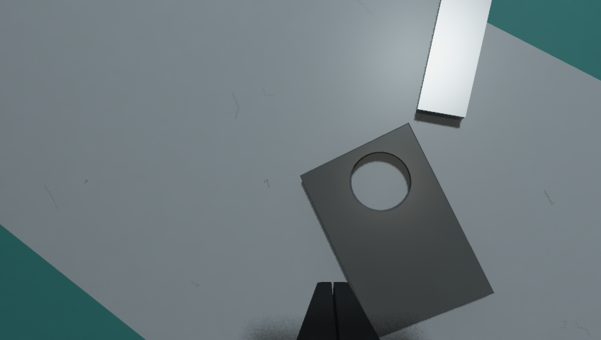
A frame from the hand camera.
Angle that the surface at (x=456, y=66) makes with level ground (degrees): 0
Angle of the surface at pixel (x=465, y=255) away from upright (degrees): 90
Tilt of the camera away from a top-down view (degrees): 12
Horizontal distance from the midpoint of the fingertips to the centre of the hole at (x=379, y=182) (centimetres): 4.1
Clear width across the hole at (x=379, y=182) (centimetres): 2.9
